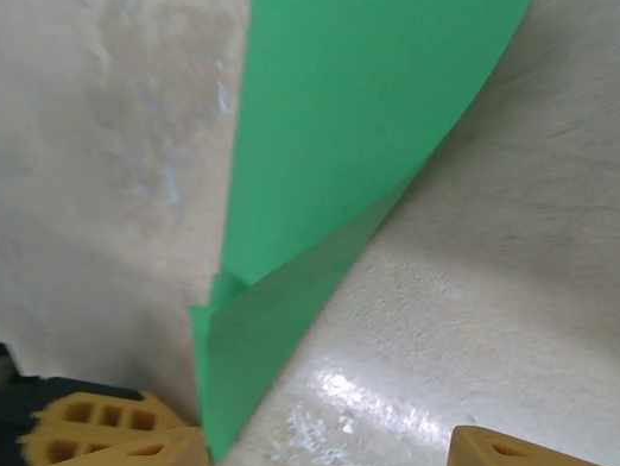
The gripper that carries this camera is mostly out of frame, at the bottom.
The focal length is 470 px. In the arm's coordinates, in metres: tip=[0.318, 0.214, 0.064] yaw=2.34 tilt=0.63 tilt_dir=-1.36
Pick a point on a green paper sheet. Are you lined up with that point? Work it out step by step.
Green paper sheet: at (358, 82)
Where the gripper would land if lowered vertically: (424, 371)
Gap right in the image ≈ -0.022 m
Gap up in the image ≈ 0.084 m
Image right, in the arm's axes = (cos(yaw), sin(yaw)) = (cos(2.34), sin(2.34)) = (-0.696, 0.718)
Image up, in the arm's axes = (-sin(yaw), cos(yaw)) = (-0.718, -0.696)
Move = gap right * image right + gap up * image up = -0.022 * (-0.696, 0.718) + 0.084 * (-0.718, -0.696) = (-0.045, -0.074) m
New position = tip + move = (0.318, 0.214) + (-0.045, -0.074) = (0.273, 0.140) m
Distance to move = sqrt((-0.045)^2 + (-0.074)^2) = 0.087 m
Lined up (within 0.02 m)? 0.087 >= 0.02, so no
